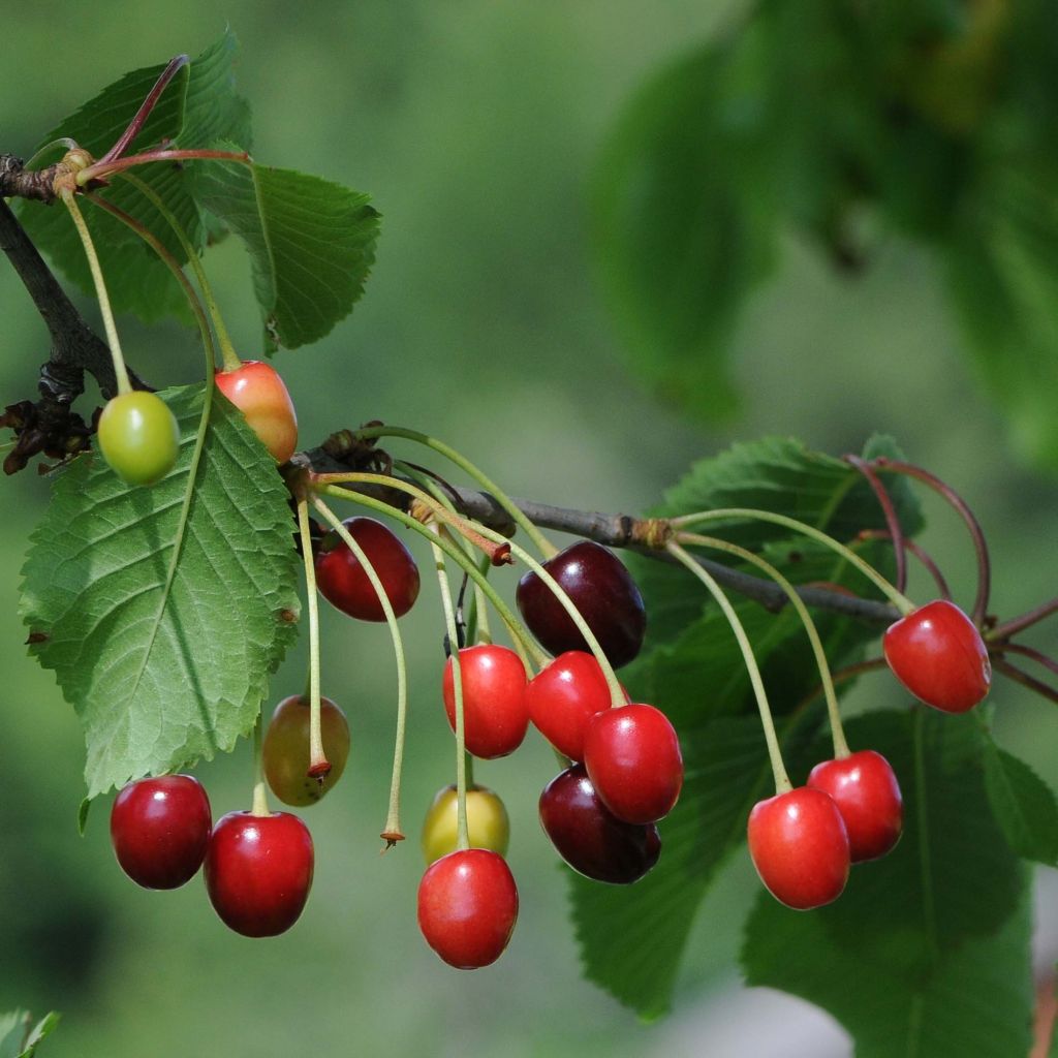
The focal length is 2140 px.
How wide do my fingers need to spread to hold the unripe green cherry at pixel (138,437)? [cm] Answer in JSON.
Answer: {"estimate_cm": 1.1}
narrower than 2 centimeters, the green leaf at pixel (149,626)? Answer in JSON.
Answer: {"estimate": false}
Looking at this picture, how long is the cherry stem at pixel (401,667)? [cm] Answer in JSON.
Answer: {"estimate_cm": 4.4}
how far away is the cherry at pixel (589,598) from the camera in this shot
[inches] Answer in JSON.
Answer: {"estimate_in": 10.8}
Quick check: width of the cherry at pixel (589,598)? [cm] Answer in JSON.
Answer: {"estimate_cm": 1.5}
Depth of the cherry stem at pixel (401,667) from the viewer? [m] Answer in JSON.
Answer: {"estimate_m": 0.269}
